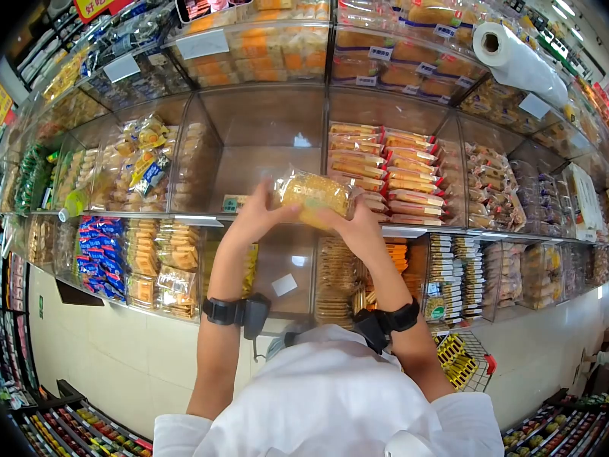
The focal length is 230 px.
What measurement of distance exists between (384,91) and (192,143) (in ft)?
1.550

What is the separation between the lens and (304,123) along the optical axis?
2.238 feet

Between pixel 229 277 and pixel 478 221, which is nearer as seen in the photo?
pixel 229 277

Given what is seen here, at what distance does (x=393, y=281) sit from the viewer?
0.991ft

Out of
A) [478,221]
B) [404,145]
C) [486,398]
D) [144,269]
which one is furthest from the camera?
[144,269]

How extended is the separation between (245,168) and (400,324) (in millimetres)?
525

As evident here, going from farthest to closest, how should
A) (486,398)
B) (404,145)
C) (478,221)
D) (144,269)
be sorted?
(144,269), (404,145), (478,221), (486,398)

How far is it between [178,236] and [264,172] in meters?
0.288

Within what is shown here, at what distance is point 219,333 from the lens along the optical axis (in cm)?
29.0

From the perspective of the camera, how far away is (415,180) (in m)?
0.488

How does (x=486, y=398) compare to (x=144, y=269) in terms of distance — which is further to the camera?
(x=144, y=269)

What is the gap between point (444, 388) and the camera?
0.825 ft

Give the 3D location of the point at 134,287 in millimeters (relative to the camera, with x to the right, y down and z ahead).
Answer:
(-526, 175, 565)

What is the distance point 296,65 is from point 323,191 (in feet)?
0.905

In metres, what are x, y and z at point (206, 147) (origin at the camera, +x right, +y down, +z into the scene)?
(-0.263, -0.217, 0.564)

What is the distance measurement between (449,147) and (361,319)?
1.628 feet

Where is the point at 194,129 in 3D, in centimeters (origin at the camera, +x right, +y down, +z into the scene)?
(-28.7, -25.7, 52.3)

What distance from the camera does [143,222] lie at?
1.869ft

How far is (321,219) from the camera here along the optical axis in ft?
1.073

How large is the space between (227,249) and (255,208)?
69mm

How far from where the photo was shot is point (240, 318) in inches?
12.48

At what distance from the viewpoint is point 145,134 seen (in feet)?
1.576
